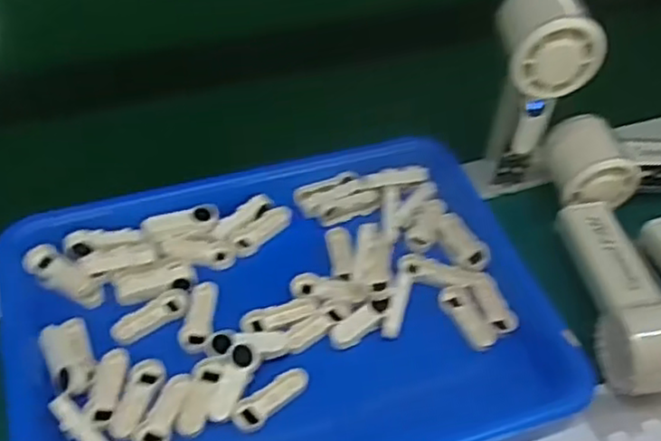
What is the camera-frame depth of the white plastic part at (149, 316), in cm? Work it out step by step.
Edge pixels: (112, 337), (188, 296)
Actual span across the view ≈ 5.7 cm
Apparent span = sqrt((188 - 112)^2 + (337 - 296)^2) = 86 px
Focal length ≈ 670 px
Distance = focal length * actual span / apparent span = 670 * 5.7 / 86 = 44.4 cm
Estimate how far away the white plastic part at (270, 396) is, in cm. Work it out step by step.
Edge pixels: (236, 426), (303, 370)
Actual span across the view ≈ 5.3 cm
Apparent span = sqrt((303 - 236)^2 + (426 - 370)^2) = 87 px
Distance = focal length * actual span / apparent span = 670 * 5.3 / 87 = 40.8 cm
